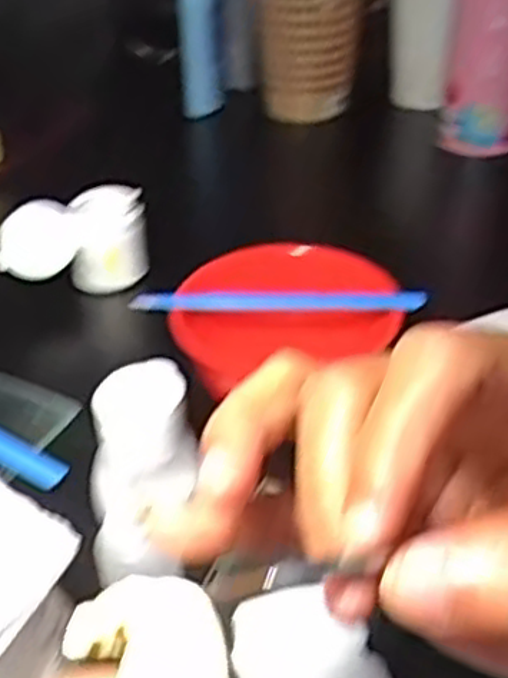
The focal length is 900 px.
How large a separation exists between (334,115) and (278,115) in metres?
0.046

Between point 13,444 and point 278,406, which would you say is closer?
point 278,406

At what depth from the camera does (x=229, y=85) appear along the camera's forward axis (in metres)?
0.805

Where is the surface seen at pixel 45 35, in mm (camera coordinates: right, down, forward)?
(-194, -283, 817)

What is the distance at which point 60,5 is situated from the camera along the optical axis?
2.647ft

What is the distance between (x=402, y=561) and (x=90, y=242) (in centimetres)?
38.4

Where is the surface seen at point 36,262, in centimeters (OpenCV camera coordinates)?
(-12.9, -4.6, 52.7)

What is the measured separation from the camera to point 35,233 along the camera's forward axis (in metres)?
0.527

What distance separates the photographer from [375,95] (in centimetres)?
74.5

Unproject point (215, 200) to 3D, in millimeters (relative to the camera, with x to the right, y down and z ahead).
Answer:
(-38, -136, 879)

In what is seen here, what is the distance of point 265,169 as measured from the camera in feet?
2.678

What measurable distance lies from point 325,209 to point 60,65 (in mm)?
287

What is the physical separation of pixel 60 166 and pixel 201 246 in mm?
163

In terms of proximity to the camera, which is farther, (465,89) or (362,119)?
(362,119)

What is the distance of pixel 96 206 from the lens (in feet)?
1.781

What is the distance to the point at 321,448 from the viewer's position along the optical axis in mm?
214

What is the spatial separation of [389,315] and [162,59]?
0.528 meters

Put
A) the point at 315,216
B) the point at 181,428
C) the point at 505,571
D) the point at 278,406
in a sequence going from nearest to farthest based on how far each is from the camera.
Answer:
the point at 505,571
the point at 278,406
the point at 181,428
the point at 315,216

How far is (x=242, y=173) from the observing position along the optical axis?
0.839m

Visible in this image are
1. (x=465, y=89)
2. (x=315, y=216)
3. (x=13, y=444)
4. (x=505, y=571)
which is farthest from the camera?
(x=315, y=216)

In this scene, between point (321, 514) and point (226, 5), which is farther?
point (226, 5)

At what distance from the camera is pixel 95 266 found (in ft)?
1.794

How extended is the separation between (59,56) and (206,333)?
0.493 metres
